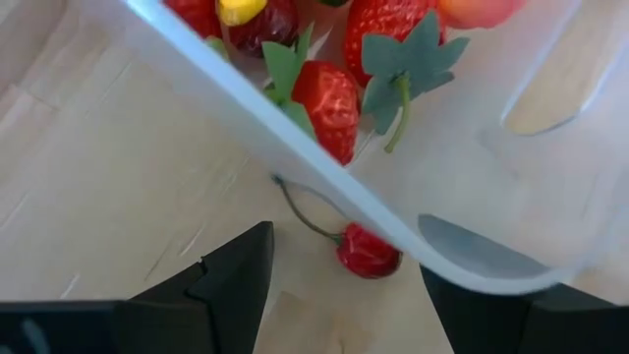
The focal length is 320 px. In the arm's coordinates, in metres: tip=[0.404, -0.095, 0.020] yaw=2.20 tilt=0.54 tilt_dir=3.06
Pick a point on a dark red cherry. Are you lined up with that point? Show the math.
Dark red cherry: at (369, 251)
Where the gripper would land: (346, 235)
Gap right in the picture ≈ 0.005 m
Gap up in the picture ≈ -0.005 m
Picture right, in the arm's axes = (cos(yaw), sin(yaw)) = (cos(2.20), sin(2.20)) = (-0.589, 0.808)
Picture up, in the arm's axes = (-sin(yaw), cos(yaw)) = (-0.808, -0.589)
Move = gap right × picture right + gap up × picture up = 0.005 × (-0.589, 0.808) + (-0.005) × (-0.808, -0.589) = (0.001, 0.007) m
New position = tip + move = (0.404, -0.095) + (0.001, 0.007) = (0.405, -0.088) m
Length of the move = √(0.001² + 0.007²) = 0.007 m
Lined up (within 0.02 m)? 0.007 < 0.02, so yes
